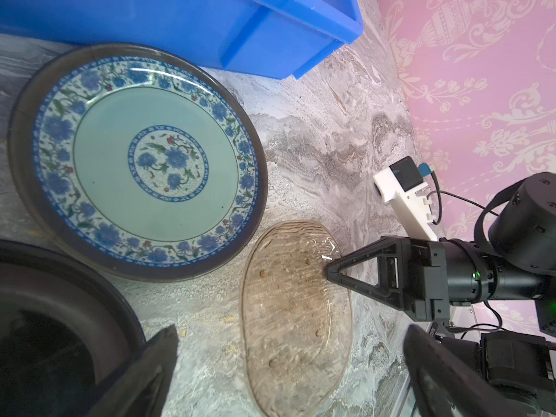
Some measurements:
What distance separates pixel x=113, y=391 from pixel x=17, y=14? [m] They're about 0.174 m apart.
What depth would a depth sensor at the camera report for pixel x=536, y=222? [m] It's 0.167 m away.
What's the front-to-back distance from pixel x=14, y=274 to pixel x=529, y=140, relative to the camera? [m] I'd say 0.354 m.
